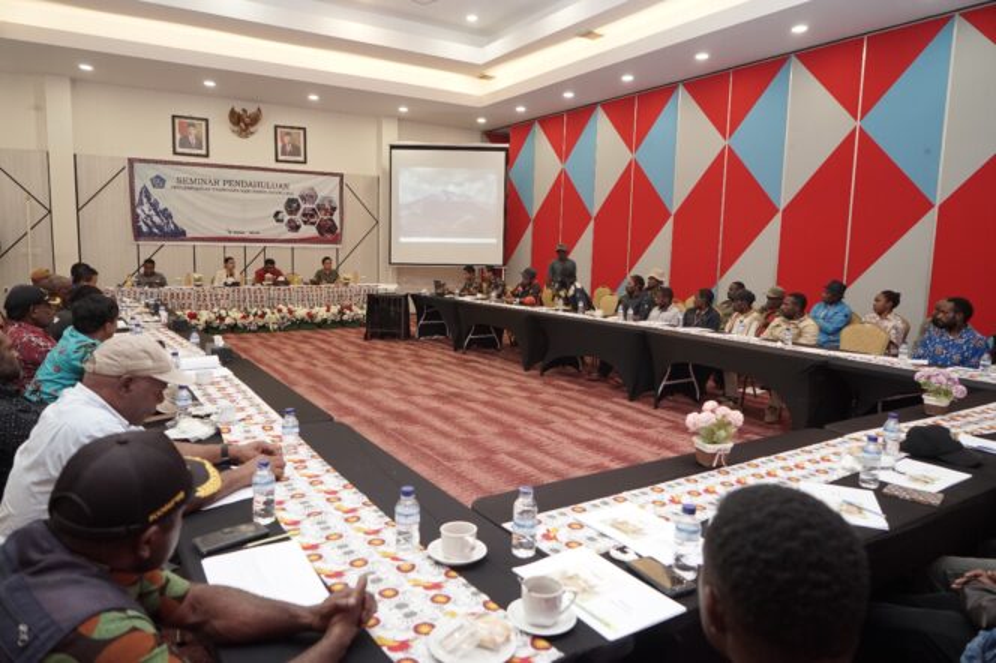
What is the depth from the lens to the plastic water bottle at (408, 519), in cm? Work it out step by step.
Edges: (406, 485), (406, 553)
Actual span across the view ≈ 17.3 cm
Apparent span = 553 − 485 = 68 px
Focal length ≈ 630 px
Depth = focal length × actual span / apparent span = 630 × 17.3 / 68 = 160.3 cm
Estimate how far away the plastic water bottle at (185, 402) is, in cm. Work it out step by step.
Edges: (183, 385), (183, 416)
Actual span across the view ≈ 13.8 cm
Apparent span = 416 − 385 = 31 px
Depth = focal length × actual span / apparent span = 630 × 13.8 / 31 = 280.5 cm
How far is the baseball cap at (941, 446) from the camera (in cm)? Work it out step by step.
Edges: (901, 443), (981, 458)
Actual span across the view ≈ 30.3 cm
Apparent span = √((981 − 901)² + (458 − 443)²) = 81 px
Depth = focal length × actual span / apparent span = 630 × 30.3 / 81 = 235.7 cm
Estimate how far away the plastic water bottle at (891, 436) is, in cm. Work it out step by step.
Edges: (893, 412), (890, 466)
Actual span across the view ≈ 20.6 cm
Apparent span = √((893 − 890)² + (466 − 412)²) = 54 px
Depth = focal length × actual span / apparent span = 630 × 20.6 / 54 = 240.3 cm
